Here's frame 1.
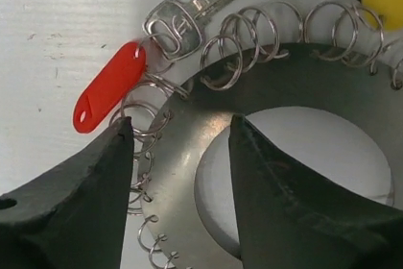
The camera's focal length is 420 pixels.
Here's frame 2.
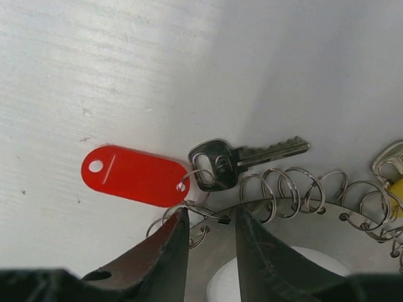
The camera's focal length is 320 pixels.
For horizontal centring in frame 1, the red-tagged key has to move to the right.
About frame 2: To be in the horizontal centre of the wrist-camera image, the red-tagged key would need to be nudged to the right.
